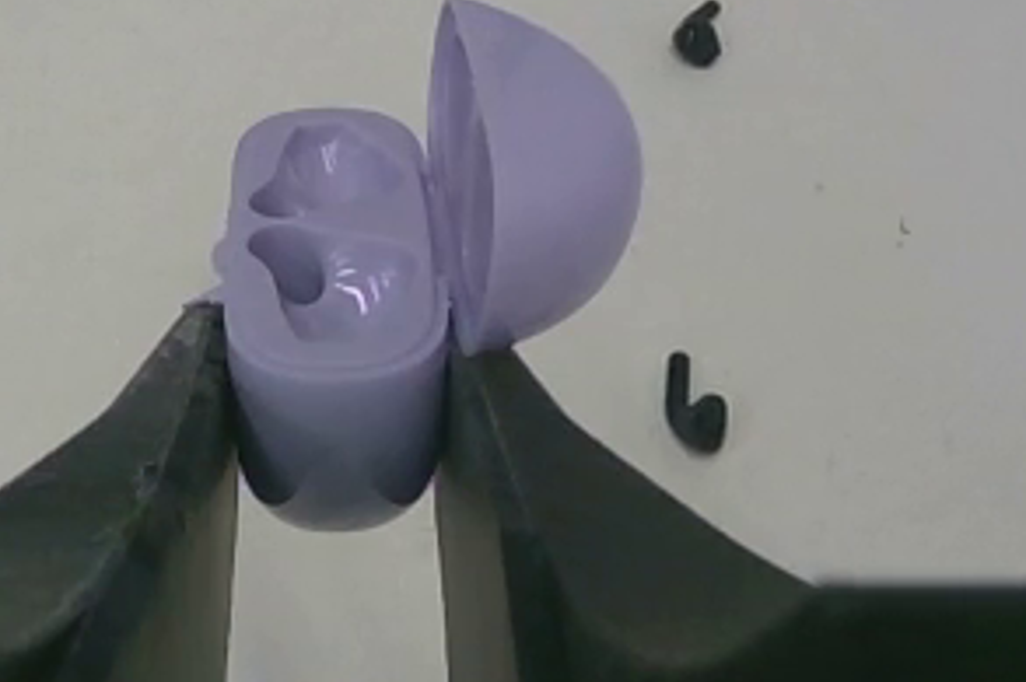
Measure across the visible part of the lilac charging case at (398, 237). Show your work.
Real size: about 4.6 cm
Opposite edges: (245, 416), (567, 42)
Apparent size = sqrt((567 - 245)^2 + (416 - 42)^2) = 494 px
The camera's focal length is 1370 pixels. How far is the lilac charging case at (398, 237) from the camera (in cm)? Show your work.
Depth = focal length * real size / apparent size = 1370 * 4.6 / 494 = 12.8 cm
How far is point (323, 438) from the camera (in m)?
0.12
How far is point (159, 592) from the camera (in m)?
0.08
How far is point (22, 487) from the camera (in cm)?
9.5
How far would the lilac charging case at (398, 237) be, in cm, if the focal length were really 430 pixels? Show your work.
Depth = focal length * real size / apparent size = 430 * 4.6 / 494 = 4.0 cm
